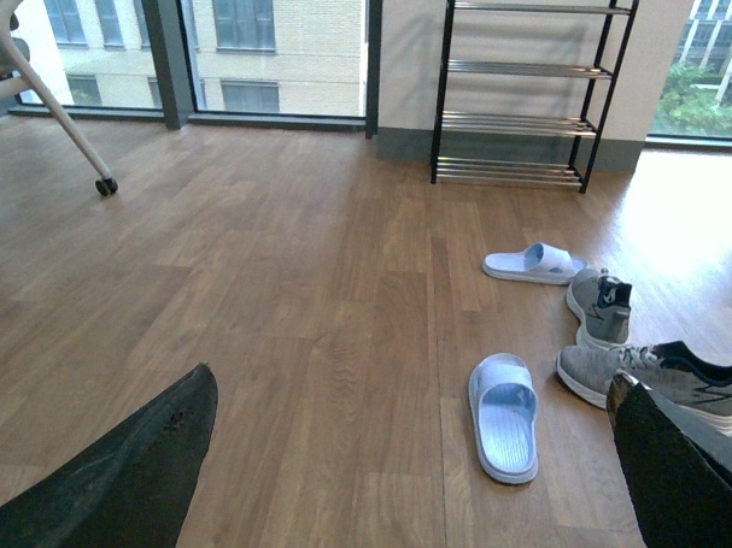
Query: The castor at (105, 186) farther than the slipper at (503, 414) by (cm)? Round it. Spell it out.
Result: seventy-six centimetres
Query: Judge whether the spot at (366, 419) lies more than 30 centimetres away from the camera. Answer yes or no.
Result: yes
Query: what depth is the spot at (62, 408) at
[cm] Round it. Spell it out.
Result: seventy-five centimetres
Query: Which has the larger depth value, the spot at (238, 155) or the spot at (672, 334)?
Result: the spot at (238, 155)
